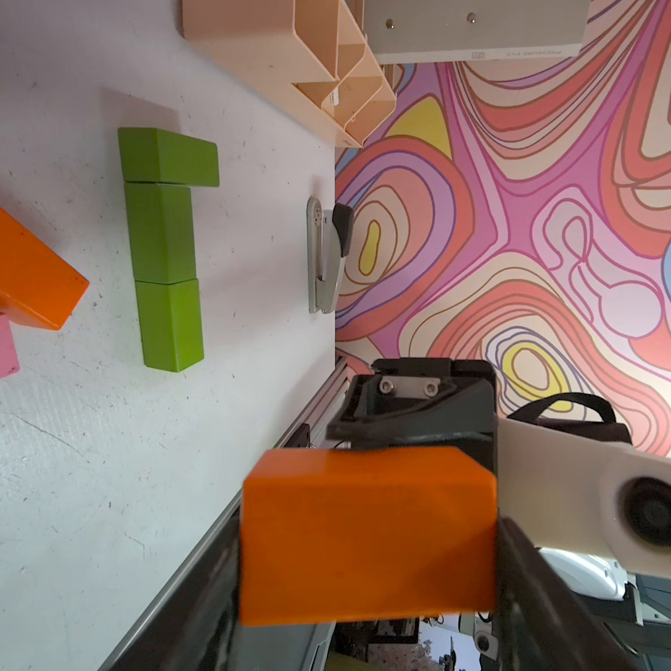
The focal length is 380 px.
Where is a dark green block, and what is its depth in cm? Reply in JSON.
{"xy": [159, 155], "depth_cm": 23.8}
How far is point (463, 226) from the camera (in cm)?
63.8
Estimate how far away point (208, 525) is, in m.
0.381
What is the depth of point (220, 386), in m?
0.374
